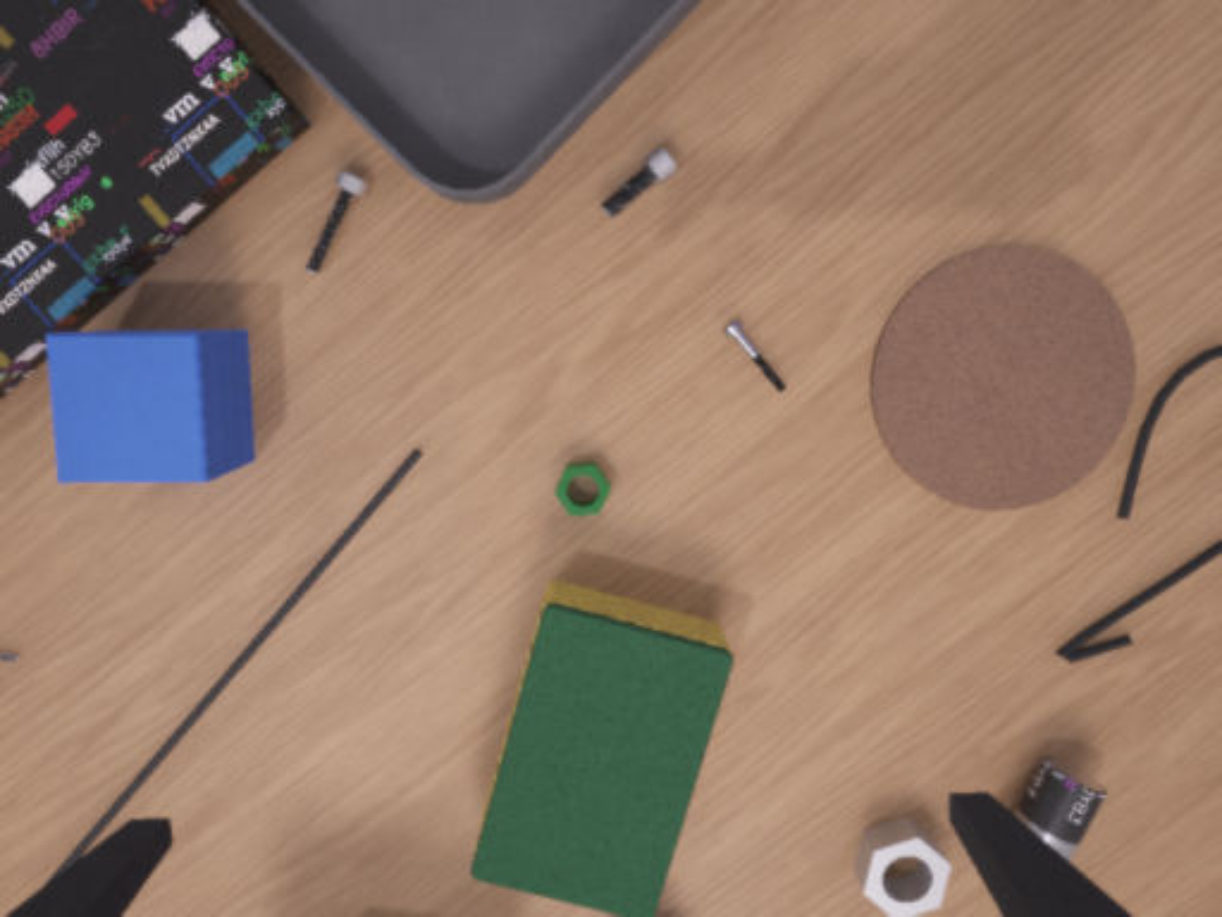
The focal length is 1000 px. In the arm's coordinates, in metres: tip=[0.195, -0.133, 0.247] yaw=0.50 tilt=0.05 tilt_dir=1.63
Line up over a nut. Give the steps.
Nut: pixel (571, 502)
Where the gripper would land: (582, 482)
Gap right in the picture ≈ -0.004 m
Gap up in the picture ≈ -0.006 m
Picture right, in the arm's axes = (cos(yaw), sin(yaw)) = (cos(0.50), sin(0.50)) = (0.878, 0.479)
Picture up, in the arm's axes = (-sin(yaw), cos(yaw)) = (-0.479, 0.878)
Move = gap right × picture right + gap up × picture up = -0.004 × (0.878, 0.479) + (-0.006) × (-0.479, 0.878) = (-0.001, -0.007) m
New position = tip + move = (0.195, -0.133) + (-0.001, -0.007) = (0.194, -0.140) m
Distance to move = √((-0.001)² + (-0.007)²) = 0.007 m
Lined up already (within 0.02 m)? 0.007 < 0.02, so yes
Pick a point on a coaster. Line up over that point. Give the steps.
Coaster: pixel (1003, 378)
Where the gripper would land: (582, 482)
Gap right in the picture ≈ 0.165 m
Gap up in the picture ≈ 0.035 m
Picture right, in the arm's axes = (cos(yaw), sin(yaw)) = (cos(0.50), sin(0.50)) = (0.878, 0.479)
Picture up, in the arm's axes = (-sin(yaw), cos(yaw)) = (-0.479, 0.878)
Move = gap right × picture right + gap up × picture up = 0.165 × (0.878, 0.479) + 0.035 × (-0.479, 0.878) = (0.128, 0.110) m
New position = tip + move = (0.195, -0.133) + (0.128, 0.110) = (0.323, -0.023) m
Distance to move = √(0.128² + 0.110²) = 0.169 m
Lined up already (within 0.02 m)? 0.169 ≥ 0.02, so no
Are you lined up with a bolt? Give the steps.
Bolt: pixel (753, 352)
Where the gripper would land: (582, 482)
Gap right in the picture ≈ 0.068 m
Gap up in the picture ≈ 0.049 m
Picture right, in the arm's axes = (cos(yaw), sin(yaw)) = (cos(0.50), sin(0.50)) = (0.878, 0.479)
Picture up, in the arm's axes = (-sin(yaw), cos(yaw)) = (-0.479, 0.878)
Move = gap right × picture right + gap up × picture up = 0.068 × (0.878, 0.479) + 0.049 × (-0.479, 0.878) = (0.036, 0.076) m
New position = tip + move = (0.195, -0.133) + (0.036, 0.076) = (0.231, -0.057) m
Distance to move = √(0.036² + 0.076²) = 0.084 m
Lined up (within 0.02 m)? 0.084 ≥ 0.02, so no
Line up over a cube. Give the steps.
Cube: pixel (151, 404)
Where the gripper would land: (582, 482)
Gap right in the picture ≈ -0.143 m
Gap up in the picture ≈ 0.042 m
Picture right, in the arm's axes = (cos(yaw), sin(yaw)) = (cos(0.50), sin(0.50)) = (0.878, 0.479)
Picture up, in the arm's axes = (-sin(yaw), cos(yaw)) = (-0.479, 0.878)
Move = gap right × picture right + gap up × picture up = -0.143 × (0.878, 0.479) + 0.042 × (-0.479, 0.878) = (-0.146, -0.032) m
New position = tip + move = (0.195, -0.133) + (-0.146, -0.032) = (0.049, -0.165) m
Distance to move = √((-0.146)² + (-0.032)²) = 0.149 m
Lined up already (within 0.02 m)? 0.149 ≥ 0.02, so no
